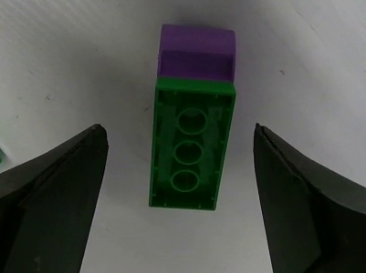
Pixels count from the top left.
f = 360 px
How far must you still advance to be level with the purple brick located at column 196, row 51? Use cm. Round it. About 2 cm
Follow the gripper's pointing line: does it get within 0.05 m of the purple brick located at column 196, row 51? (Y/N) Y
